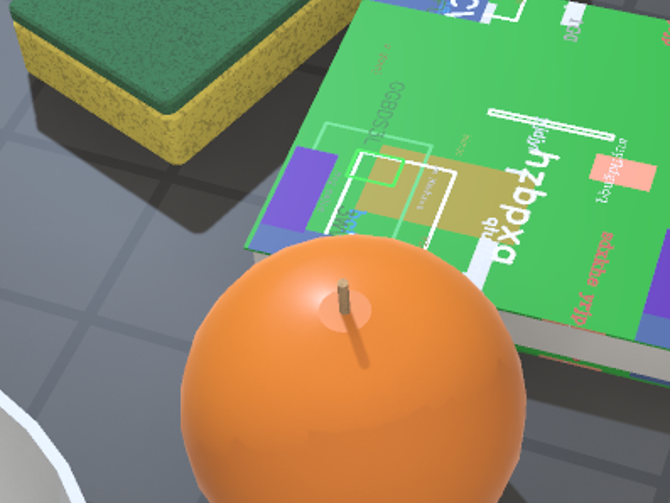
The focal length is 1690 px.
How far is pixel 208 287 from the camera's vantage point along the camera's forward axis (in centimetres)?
48.6

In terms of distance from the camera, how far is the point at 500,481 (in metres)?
0.39

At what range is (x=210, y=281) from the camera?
1.600ft

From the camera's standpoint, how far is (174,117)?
0.50 m

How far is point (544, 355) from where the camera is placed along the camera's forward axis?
46.3 cm

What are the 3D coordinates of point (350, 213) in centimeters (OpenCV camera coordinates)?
(0.4, -1.1, 47.7)

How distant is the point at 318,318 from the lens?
380mm

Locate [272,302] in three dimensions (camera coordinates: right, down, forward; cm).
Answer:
(-1.4, 1.2, 38.7)

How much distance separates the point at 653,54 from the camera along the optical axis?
51.0 cm

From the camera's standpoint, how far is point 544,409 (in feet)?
1.49

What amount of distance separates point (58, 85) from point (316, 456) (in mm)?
207
